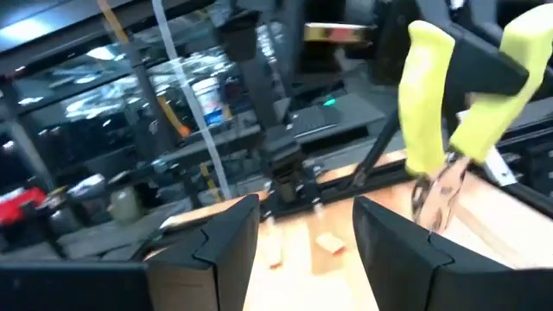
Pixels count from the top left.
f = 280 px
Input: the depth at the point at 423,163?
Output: About 14.5 cm from the camera.
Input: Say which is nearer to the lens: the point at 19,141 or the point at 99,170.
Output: It looks like the point at 99,170 is nearer.
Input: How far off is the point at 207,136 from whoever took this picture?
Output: About 98.3 cm.
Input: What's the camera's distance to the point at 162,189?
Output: It's 326.1 cm away.
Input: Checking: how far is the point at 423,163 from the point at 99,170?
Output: They're about 252.2 cm apart.
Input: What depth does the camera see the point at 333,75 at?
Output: Roughly 19.2 cm.
